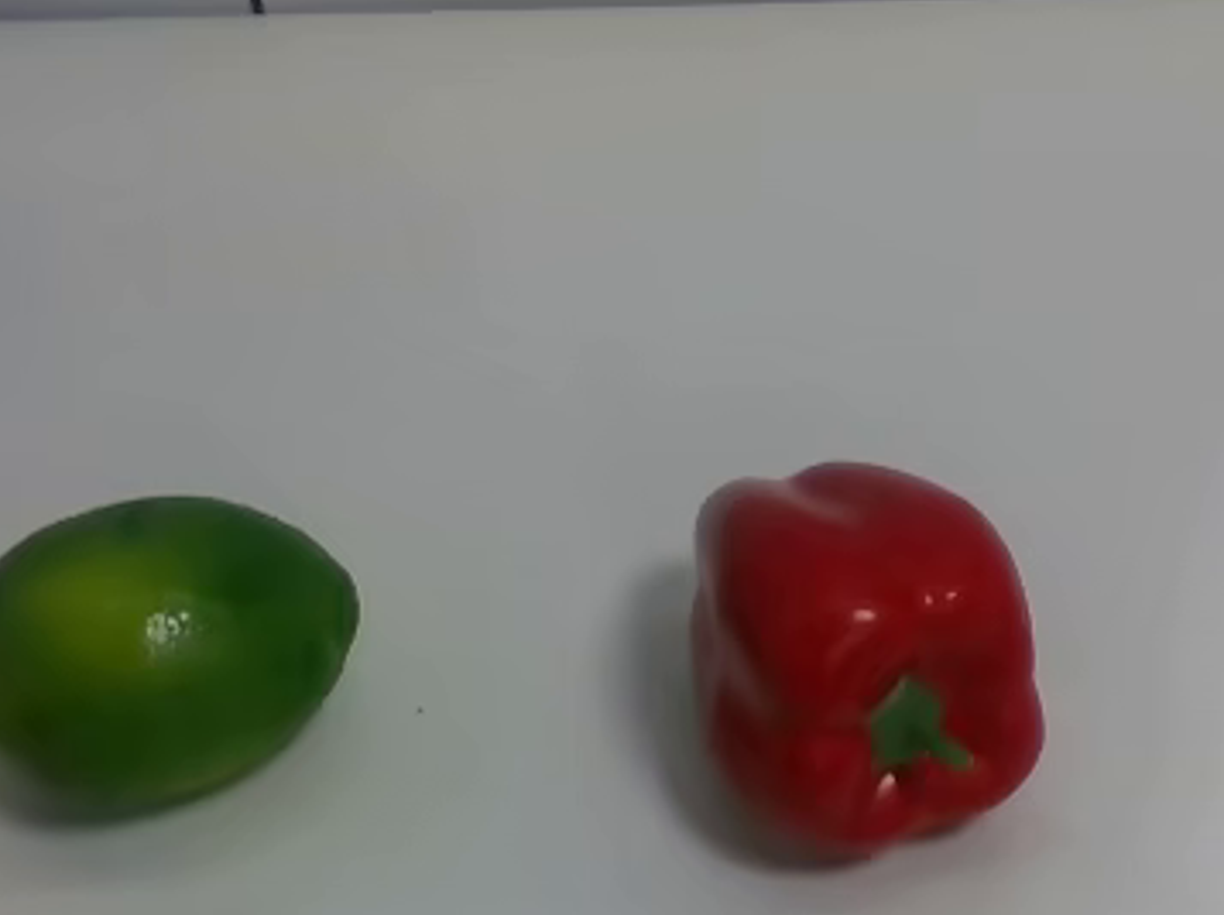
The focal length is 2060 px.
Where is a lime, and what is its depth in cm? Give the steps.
Position in the image: (149, 652)
Opposite edges: (23, 779), (271, 514)
Size in pixels = √((271 - 23)² + (779 - 514)²) = 363 px
True size ≈ 7.5 cm
Depth = focal length · true size / size in pixels = 2060 · 7.5 / 363 = 42.6 cm
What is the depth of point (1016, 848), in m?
0.451
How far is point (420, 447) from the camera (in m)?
0.525
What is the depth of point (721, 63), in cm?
63.4
